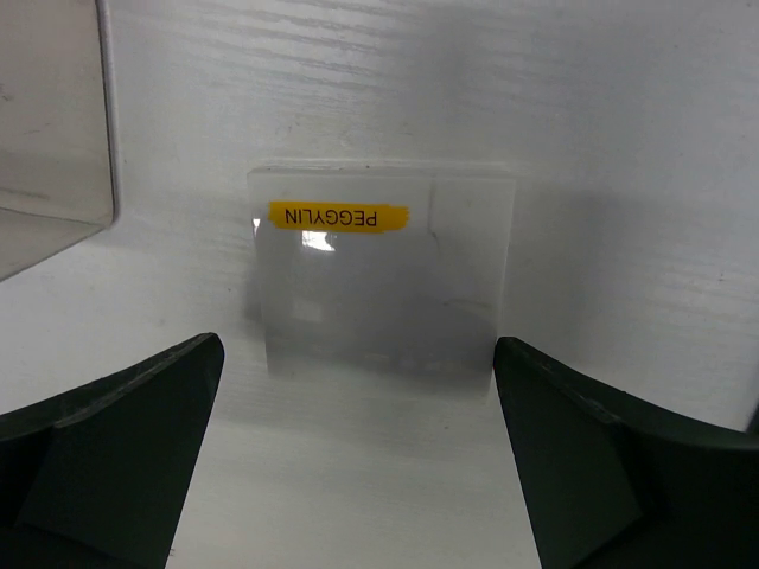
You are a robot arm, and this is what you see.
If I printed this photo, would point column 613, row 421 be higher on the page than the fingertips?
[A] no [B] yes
A
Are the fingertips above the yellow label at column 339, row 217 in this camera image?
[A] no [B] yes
A
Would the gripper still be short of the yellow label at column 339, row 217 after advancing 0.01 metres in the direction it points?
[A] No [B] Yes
B
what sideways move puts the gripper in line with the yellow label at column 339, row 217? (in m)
0.005 metres left.
